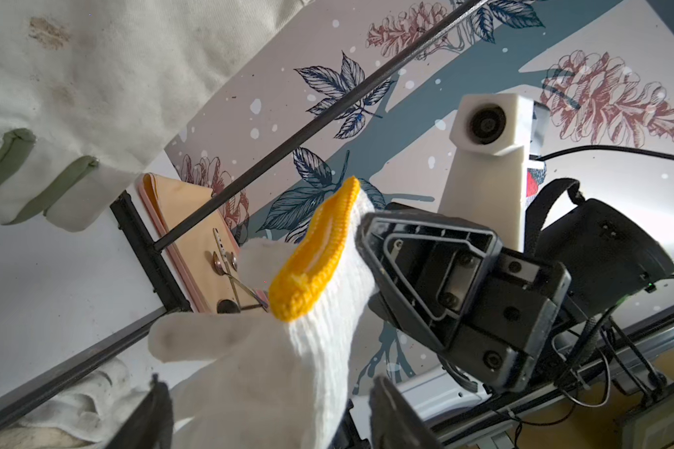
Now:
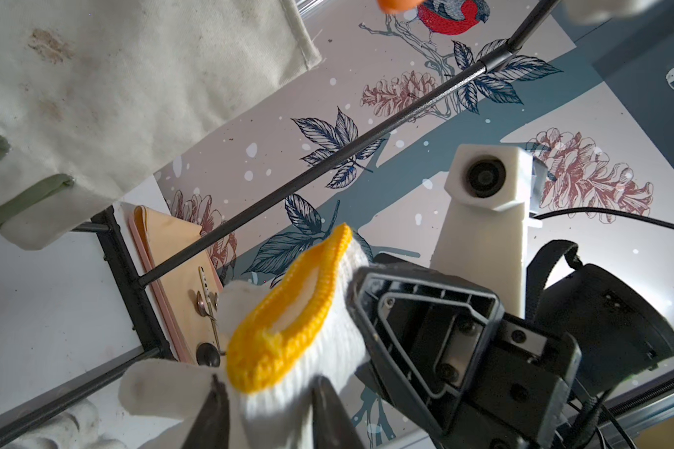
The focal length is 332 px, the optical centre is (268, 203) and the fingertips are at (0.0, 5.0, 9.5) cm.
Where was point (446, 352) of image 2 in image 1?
[447, 283]
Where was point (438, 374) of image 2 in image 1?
[440, 301]
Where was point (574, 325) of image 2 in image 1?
[571, 255]
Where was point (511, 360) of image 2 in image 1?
[507, 288]
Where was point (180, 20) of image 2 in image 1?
out of view
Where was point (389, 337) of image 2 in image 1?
[394, 271]
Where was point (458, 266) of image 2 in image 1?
[462, 208]
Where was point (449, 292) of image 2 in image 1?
[449, 230]
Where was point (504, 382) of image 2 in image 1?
[499, 305]
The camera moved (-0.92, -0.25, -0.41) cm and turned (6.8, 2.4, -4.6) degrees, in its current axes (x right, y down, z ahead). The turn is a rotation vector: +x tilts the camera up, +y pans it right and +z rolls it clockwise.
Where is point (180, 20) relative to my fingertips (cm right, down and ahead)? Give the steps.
Match in image 1: out of view, so can't triangulate
Estimated depth: about 16.6 cm
Right of the camera: about -4.4 cm
Down from the camera: about -8.6 cm
Offset = (right, down, depth) - fingertips = (-4.4, -8.6, 16.6) - (0.0, 5.0, 9.5) = (-4.4, -13.6, 7.1) cm
Between the fingers? no
